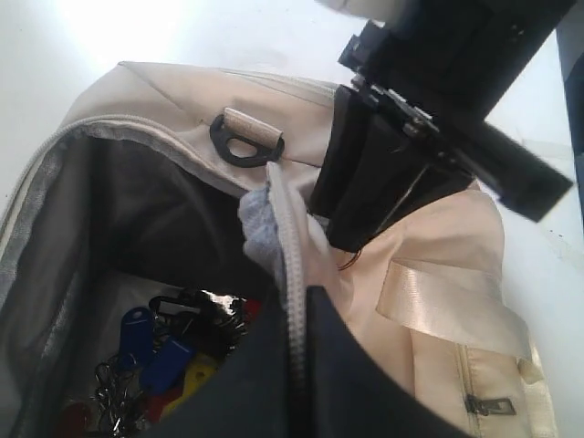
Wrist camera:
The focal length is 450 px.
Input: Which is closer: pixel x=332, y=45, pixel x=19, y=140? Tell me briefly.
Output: Of pixel x=332, y=45 and pixel x=19, y=140, the one in front from the camera's view is pixel x=19, y=140.
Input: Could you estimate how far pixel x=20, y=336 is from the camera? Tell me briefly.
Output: The camera sees pixel x=20, y=336 at a depth of 20.5 cm.
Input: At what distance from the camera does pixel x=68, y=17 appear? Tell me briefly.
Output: From the lens, pixel x=68, y=17 is about 58.3 cm away.
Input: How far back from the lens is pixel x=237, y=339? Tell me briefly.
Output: The estimated depth of pixel x=237, y=339 from the camera is 32.6 cm.
